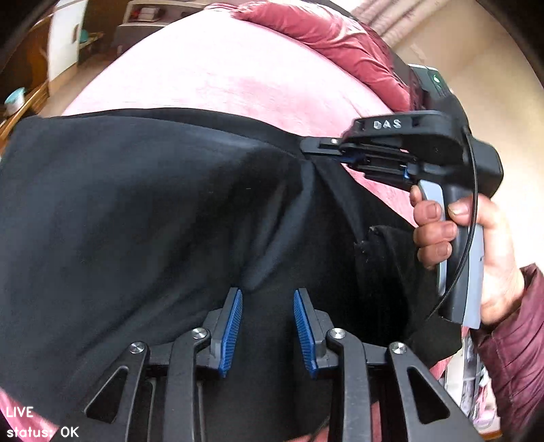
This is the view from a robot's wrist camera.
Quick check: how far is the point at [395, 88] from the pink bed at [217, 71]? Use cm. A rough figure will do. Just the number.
110
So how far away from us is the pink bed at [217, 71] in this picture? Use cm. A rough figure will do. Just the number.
22
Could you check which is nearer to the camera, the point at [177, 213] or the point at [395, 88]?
point at [177, 213]
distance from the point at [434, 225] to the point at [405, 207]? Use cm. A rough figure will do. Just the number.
22
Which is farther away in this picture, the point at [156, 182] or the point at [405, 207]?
point at [405, 207]
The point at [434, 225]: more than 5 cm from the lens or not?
yes
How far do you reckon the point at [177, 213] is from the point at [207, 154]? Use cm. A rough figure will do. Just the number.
4
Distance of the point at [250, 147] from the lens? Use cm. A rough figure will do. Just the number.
14
